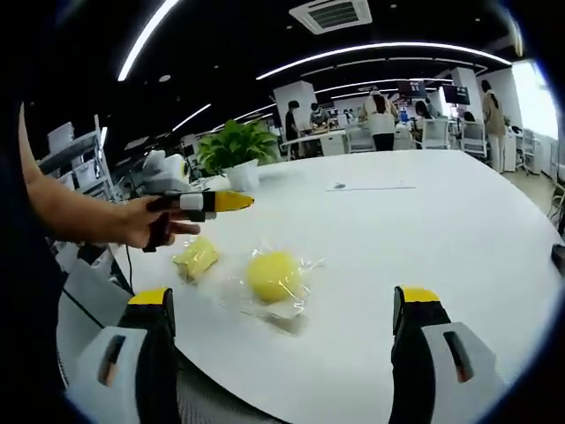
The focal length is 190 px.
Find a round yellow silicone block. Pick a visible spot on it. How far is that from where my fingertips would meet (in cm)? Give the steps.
Where the fingertips would meet: at (299, 284), depth ≈ 12.8 cm
Round yellow silicone block: at (274, 276), depth ≈ 24.4 cm
Forward = object depth − fingertip depth = 24.4 − 12.8 = 11.6 cm
Right of the fingertips ≈ -2.5 cm
Down from the fingertips ≈ 3.7 cm
Total distance = √(forward² + right² + down²) = √(11.6² + (-2.5)² + 3.7²) = 12.4 cm
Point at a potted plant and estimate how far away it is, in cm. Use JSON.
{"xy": [232, 152], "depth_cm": 74.0}
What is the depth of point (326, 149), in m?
3.106
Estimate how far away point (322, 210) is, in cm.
47.3
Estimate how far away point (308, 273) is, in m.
0.286
